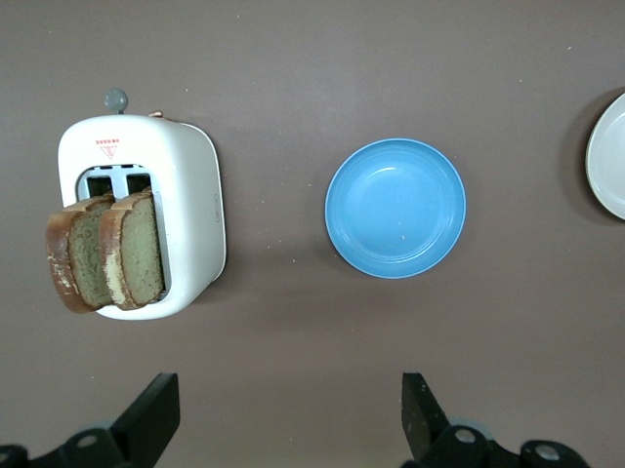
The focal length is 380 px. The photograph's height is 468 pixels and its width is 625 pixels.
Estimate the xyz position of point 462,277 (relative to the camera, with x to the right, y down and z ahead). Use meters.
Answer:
(0.223, 0.060, 0.575)

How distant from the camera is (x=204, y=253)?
0.454 m

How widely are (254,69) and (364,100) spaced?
0.158m

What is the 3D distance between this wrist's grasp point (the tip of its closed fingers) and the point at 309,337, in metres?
0.440

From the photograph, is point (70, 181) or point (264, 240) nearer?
point (70, 181)

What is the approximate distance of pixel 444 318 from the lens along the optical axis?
58.8cm

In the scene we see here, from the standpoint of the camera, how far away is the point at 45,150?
0.536 meters

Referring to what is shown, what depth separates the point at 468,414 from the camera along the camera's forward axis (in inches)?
24.45

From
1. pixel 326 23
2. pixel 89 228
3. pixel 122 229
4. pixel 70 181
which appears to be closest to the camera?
pixel 122 229

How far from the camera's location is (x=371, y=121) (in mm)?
530

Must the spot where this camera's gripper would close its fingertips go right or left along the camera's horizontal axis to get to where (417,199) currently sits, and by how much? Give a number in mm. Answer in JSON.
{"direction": "right", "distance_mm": 157}

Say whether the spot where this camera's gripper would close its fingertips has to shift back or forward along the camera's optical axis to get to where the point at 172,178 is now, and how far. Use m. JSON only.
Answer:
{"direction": "forward", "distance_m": 0.227}

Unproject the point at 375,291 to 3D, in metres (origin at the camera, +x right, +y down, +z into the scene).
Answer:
(0.091, 0.081, 0.578)

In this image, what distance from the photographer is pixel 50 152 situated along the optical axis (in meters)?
0.536

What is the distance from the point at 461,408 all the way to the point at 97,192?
61.6 centimetres

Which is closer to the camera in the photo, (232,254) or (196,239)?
(196,239)

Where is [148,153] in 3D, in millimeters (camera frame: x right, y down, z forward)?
(-170, -86, 383)

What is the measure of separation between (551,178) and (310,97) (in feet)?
1.208

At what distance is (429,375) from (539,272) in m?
0.235

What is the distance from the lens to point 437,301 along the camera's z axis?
582 mm

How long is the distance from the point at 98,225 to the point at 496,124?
1.701 feet

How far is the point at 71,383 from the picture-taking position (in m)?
0.609

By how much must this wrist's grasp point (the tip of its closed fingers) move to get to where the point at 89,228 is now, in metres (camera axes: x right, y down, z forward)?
(-0.205, -0.071, 0.193)

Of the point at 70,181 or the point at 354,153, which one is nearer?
the point at 70,181

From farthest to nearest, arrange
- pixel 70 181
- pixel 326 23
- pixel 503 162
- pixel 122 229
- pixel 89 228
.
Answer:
pixel 503 162 → pixel 326 23 → pixel 70 181 → pixel 89 228 → pixel 122 229

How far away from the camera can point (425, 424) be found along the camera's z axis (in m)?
0.115
